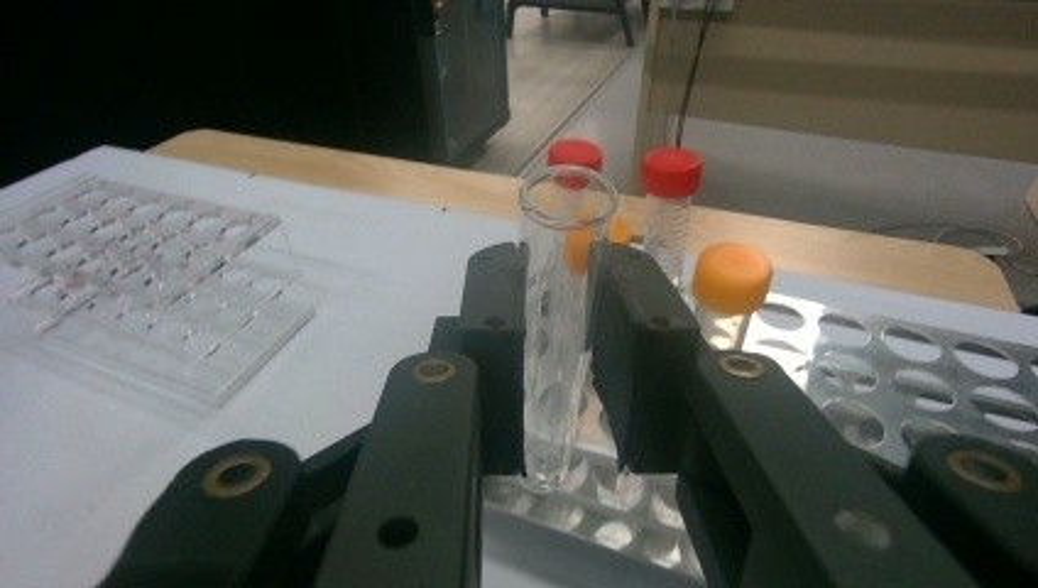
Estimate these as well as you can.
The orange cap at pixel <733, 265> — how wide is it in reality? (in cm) 2.0
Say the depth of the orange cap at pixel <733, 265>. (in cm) 15.1
